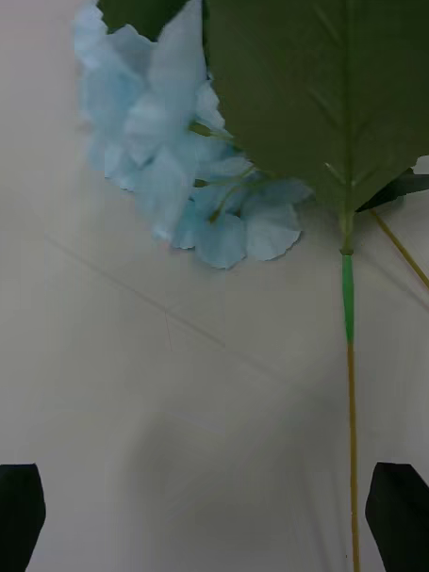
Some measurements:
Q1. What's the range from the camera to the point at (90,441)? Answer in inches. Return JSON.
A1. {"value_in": 6.4}

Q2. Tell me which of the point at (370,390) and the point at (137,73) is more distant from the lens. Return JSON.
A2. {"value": "point at (370,390)"}

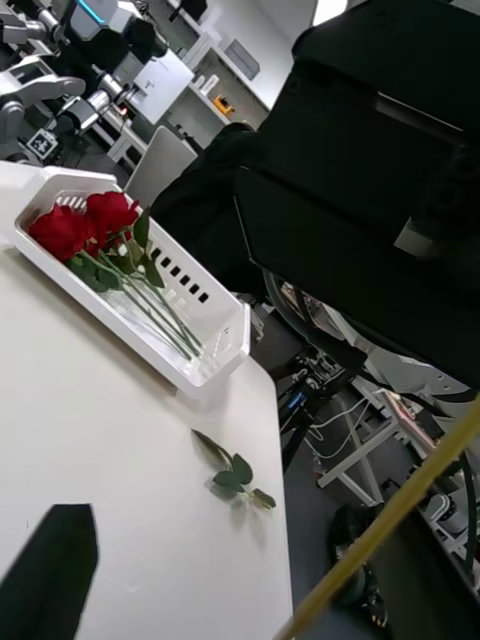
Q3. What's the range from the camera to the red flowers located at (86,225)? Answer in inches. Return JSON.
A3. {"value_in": 21.8}

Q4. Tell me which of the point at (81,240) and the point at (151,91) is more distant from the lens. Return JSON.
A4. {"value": "point at (151,91)"}

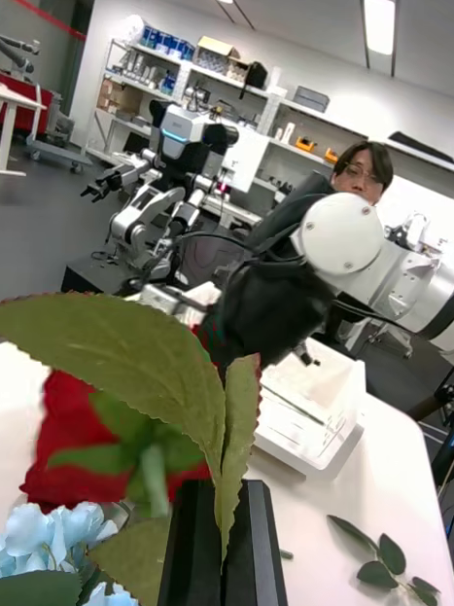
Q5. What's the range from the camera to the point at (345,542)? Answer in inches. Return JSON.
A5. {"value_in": 19.7}

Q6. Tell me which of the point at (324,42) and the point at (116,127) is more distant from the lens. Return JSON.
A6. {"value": "point at (116,127)"}

